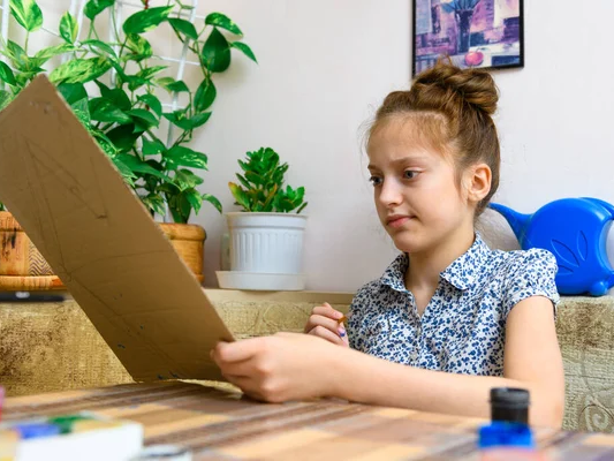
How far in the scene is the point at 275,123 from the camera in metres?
1.92

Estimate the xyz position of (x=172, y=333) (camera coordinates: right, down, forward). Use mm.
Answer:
(-149, 114, 748)

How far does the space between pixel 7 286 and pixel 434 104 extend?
41.0 inches

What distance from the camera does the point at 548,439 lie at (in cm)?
54

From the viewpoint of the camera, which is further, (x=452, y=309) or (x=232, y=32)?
(x=232, y=32)

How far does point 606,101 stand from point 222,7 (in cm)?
114

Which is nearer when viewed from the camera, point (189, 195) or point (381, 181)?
point (381, 181)

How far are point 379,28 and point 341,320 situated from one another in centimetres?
98

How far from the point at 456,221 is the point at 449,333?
0.21 meters

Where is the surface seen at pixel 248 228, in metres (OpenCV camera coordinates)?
(-0.15, 0.00, 1.74)

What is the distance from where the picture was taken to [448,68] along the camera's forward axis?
52.8 inches

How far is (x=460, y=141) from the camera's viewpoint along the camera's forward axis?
50.3 inches

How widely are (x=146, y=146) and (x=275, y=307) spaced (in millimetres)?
558

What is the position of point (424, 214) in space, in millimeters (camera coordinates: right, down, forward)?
(211, -28, 1223)

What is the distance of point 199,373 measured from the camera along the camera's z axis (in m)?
0.80

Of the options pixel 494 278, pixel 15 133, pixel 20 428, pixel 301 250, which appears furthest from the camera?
pixel 301 250

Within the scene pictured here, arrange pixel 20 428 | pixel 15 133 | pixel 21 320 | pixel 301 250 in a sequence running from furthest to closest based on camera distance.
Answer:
pixel 301 250, pixel 21 320, pixel 15 133, pixel 20 428

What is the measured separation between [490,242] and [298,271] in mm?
501

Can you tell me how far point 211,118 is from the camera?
2.05 meters

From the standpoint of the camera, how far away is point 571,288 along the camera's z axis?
1.44 meters

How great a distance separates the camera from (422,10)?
1.69 metres

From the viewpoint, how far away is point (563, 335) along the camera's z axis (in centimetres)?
134
